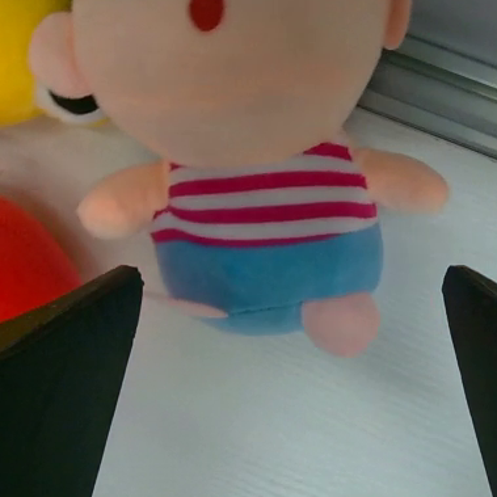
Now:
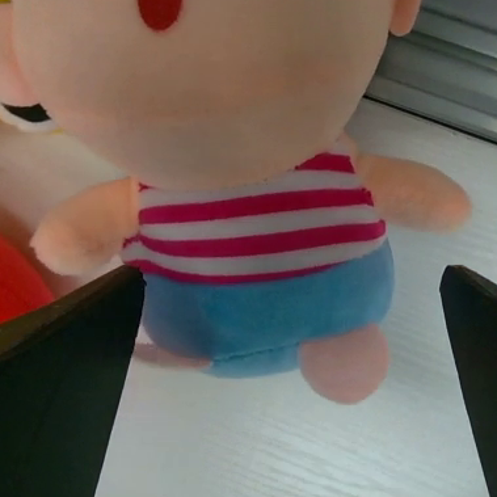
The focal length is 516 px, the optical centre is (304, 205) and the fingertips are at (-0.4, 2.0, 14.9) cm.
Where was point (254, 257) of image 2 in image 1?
[266, 225]
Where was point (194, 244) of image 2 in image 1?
[216, 213]
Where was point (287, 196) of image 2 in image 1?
[296, 174]
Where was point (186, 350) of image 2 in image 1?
[205, 303]
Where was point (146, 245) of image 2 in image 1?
[174, 215]
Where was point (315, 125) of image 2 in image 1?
[320, 115]
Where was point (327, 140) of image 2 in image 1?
[330, 131]
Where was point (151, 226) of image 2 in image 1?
[180, 198]
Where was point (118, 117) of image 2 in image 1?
[160, 102]
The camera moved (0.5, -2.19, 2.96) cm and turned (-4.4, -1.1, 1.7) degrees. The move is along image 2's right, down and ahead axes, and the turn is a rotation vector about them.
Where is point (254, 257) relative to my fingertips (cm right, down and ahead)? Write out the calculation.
In image 1: (266, 225)
Lens distortion: small
Without the rotation = (266, 225) rotated by (4.4, 1.1, -1.7) degrees = (276, 186)
Parallax in y = 186 - 257 = -71 px
Pixels from centre = 186 - 205 = -19 px
Depth = (focal length * move down - pixels from centre * move ahead) / parallax = (516 * (-2.19) - (-19) * 2.96) / (-71) = (-1130.04 - (-56.24)) / (-71) = -1073.8 / (-71) = 15.1 cm
Right of the camera = (x - centre x) * depth / focal length = (254 - 304) * 15.1 / 516 = -1.5 cm
Down from the camera = (y - centre y) * depth / focal length = (257 - 205) * 15.1 / 516 = 1.5 cm
From the fingertips = (right, down, depth) - fingertips = (-1.5, 1.5, 15.1) - (-0.4, 2.0, 14.9) = (-1.1, -0.5, 0.2) cm
Is that point where the fingertips would close? yes
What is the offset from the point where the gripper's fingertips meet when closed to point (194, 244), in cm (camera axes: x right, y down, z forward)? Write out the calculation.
In image 1: (216, 213)
Lens distortion: small
Without the rotation = (216, 213) rotated by (4.4, 1.1, -1.7) degrees = (226, 176)
Parallax in y = 176 - 244 = -68 px
Pixels from centre = 176 - 205 = -29 px
Depth = (focal length * move down - pixels from centre * move ahead) / parallax = (516 * (-2.19) - (-29) * 2.96) / (-68) = (-1130.04 - (-85.84)) / (-68) = -1044.2 / (-68) = 15.4 cm
Right of the camera = (x - centre x) * depth / focal length = (194 - 304) * 15.4 / 516 = -3.3 cm
Down from the camera = (y - centre y) * depth / focal length = (244 - 205) * 15.4 / 516 = 1.2 cm
From the fingertips = (right, down, depth) - fingertips = (-3.3, 1.2, 15.4) - (-0.4, 2.0, 14.9) = (-2.9, -0.8, 0.5) cm
Is that point where the fingertips would close? maybe
